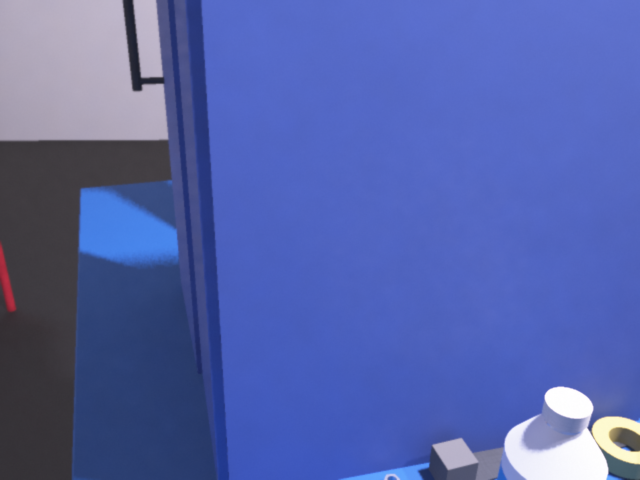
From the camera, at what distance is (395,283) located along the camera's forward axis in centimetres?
47.7

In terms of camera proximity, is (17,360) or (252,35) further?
(17,360)

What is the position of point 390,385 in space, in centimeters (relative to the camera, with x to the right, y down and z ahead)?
(5.9, 12.2, 52.3)

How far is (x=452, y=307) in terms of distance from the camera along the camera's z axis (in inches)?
19.77

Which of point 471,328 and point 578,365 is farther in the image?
point 578,365

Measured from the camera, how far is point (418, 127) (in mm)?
424

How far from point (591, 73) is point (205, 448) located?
457mm

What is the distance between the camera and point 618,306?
1.801 feet

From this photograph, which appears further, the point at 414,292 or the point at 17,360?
the point at 17,360

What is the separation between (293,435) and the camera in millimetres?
521

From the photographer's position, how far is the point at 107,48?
12.380 ft

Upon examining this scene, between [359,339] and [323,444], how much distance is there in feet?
0.356

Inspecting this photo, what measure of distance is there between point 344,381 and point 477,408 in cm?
13.8

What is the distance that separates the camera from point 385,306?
19.08 inches

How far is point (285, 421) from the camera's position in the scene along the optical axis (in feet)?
1.678

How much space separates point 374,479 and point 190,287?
0.257 metres

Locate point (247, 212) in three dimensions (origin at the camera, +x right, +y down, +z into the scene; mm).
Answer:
(-49, -19, 420)
